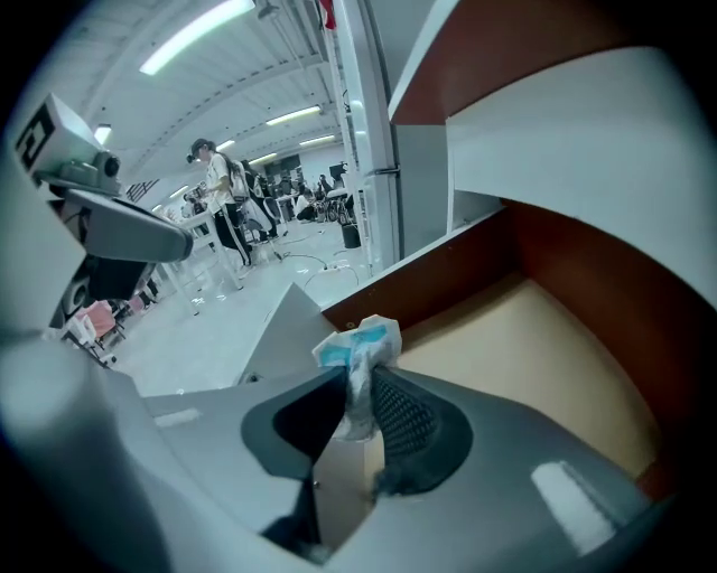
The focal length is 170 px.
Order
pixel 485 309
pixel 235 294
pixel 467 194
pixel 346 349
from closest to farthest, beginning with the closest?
pixel 346 349
pixel 467 194
pixel 485 309
pixel 235 294

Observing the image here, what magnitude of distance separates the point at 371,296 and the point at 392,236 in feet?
0.738

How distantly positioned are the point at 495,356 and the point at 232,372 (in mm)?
1072

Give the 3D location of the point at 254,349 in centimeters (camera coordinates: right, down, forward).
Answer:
(-8.9, 5.5, 12.3)

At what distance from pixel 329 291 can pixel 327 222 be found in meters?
2.694

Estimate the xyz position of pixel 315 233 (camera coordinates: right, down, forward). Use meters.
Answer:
(-0.784, -0.869, 2.768)

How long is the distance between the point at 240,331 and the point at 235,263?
135.5 cm

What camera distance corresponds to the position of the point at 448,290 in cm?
21.6

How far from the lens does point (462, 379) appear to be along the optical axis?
0.510ft

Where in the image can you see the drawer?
(551, 348)

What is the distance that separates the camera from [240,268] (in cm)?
184.6

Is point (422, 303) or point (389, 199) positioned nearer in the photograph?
point (422, 303)

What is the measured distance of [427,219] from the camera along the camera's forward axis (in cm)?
37.4

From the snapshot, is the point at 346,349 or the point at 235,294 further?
the point at 235,294

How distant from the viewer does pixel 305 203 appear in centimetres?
363.8

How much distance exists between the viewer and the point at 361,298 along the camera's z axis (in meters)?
0.221

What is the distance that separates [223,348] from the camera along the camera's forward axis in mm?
844

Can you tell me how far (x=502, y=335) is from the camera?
0.159 m
